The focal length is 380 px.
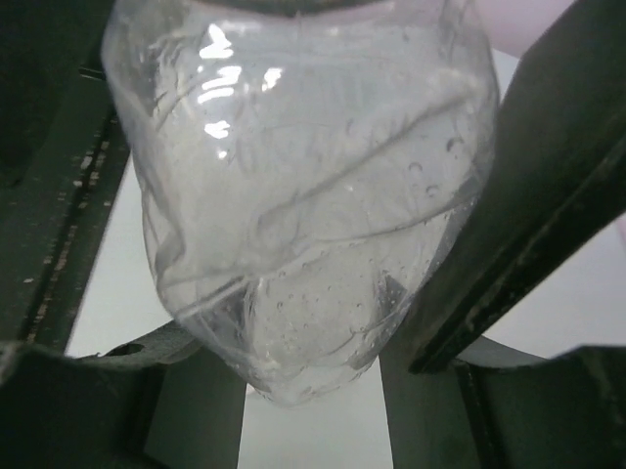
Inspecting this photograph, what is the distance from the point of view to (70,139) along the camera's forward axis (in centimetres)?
36.0

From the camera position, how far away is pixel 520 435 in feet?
0.153

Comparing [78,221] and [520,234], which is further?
[78,221]

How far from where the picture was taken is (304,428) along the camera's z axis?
314 millimetres

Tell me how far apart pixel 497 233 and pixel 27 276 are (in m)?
0.349

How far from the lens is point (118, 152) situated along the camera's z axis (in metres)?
0.375

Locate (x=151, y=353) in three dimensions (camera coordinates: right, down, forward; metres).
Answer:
(-0.032, 0.022, 0.073)

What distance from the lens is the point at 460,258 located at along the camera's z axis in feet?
0.240

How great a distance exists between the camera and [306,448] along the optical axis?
0.308 metres

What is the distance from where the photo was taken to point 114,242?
33.4cm

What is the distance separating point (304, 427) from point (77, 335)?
0.194 meters

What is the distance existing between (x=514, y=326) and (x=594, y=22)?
0.449m

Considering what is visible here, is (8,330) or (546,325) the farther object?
(546,325)

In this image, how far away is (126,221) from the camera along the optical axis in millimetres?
346

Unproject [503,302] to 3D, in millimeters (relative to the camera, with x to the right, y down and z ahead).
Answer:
(30, 11, 62)

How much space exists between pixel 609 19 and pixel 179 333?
0.320 feet

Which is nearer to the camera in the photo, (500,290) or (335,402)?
(500,290)

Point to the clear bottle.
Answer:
(293,195)
